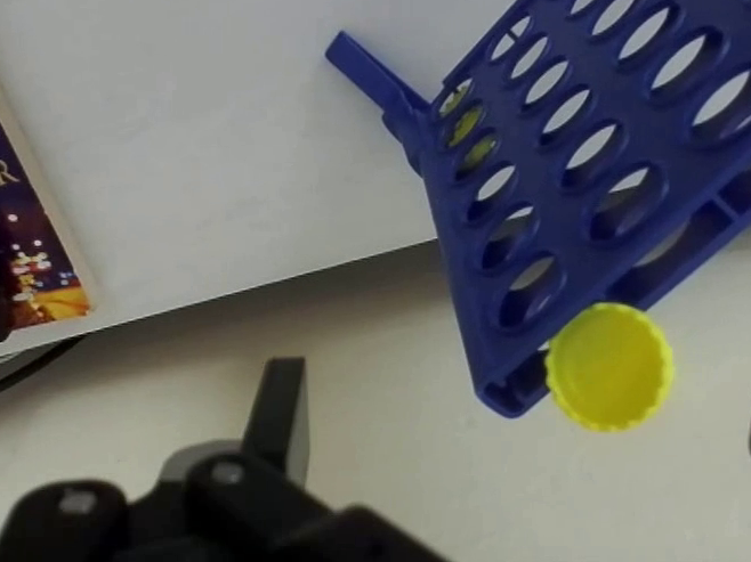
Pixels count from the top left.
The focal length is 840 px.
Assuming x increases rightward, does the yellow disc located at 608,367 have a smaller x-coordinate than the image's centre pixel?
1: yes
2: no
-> 2
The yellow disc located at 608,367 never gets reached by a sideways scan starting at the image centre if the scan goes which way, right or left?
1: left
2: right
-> 1
